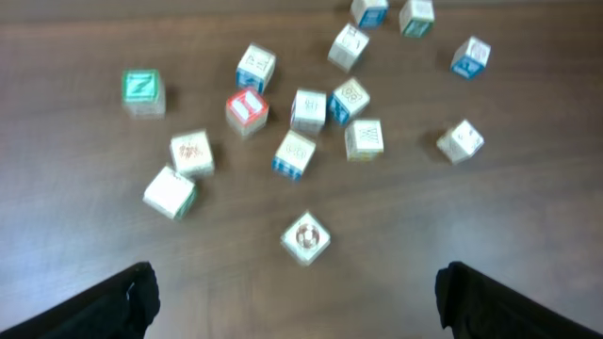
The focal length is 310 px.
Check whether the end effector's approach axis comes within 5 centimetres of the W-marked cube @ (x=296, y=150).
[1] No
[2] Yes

2

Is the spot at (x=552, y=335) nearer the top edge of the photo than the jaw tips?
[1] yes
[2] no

2

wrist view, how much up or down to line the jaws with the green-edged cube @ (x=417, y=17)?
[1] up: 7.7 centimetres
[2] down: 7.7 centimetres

1

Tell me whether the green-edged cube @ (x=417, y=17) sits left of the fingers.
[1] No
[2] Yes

1

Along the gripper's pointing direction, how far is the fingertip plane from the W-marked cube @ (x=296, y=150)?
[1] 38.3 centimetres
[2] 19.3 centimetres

2

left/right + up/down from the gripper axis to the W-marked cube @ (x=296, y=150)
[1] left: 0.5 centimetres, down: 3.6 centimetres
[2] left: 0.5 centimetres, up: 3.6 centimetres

1

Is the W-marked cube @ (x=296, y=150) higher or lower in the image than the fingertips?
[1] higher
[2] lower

1

